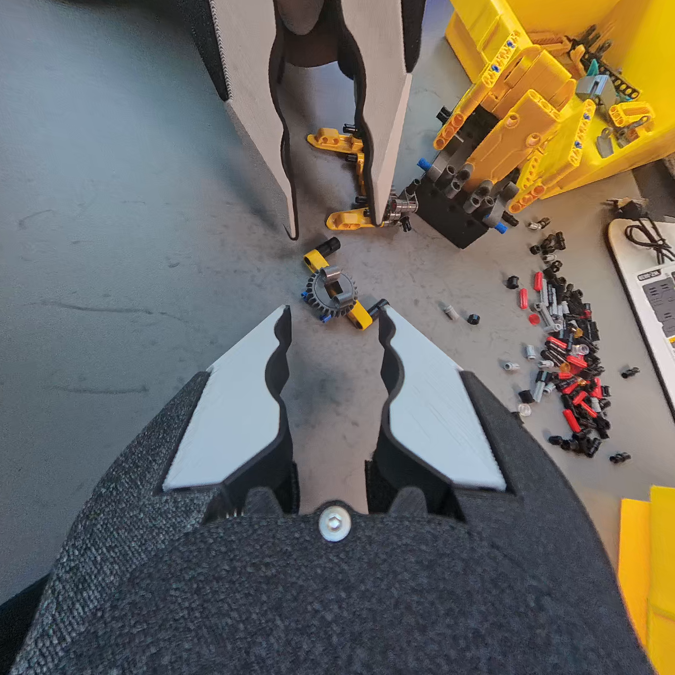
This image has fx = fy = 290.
the surface at (42, 13) camera distance: 157 millimetres
distance from camera to the surface at (258, 407): 80 millimetres
the surface at (347, 369) distance to camera: 165 millimetres
the surface at (598, 407) depth: 215 millimetres
the surface at (165, 194) depth value: 155 millimetres
dist the surface at (79, 263) to the surface at (42, 13): 149 millimetres
the surface at (307, 664) z-depth: 38 millimetres
